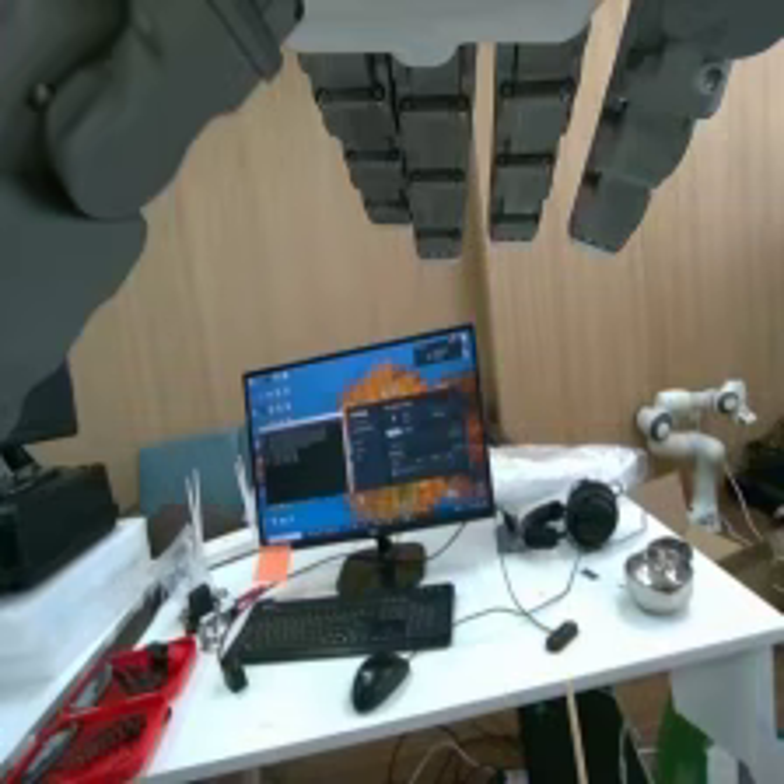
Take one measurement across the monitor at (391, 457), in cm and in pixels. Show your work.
Physical size ≈ 52.9 cm
Edge pixels: (253, 473), (483, 448)
Size in the image = √((483 − 253)² + (473 − 448)²) = 231 px
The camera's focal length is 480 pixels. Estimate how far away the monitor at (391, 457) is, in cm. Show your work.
Distance from the camera = focal length × physical size / size in the image = 480 × 52.9 / 231 = 109.9 cm
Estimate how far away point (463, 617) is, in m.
0.905
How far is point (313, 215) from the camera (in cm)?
268.3
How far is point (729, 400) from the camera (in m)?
2.446
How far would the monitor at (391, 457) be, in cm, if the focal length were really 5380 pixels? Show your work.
Distance from the camera = focal length × physical size / size in the image = 5380 × 52.9 / 231 = 1232.0 cm
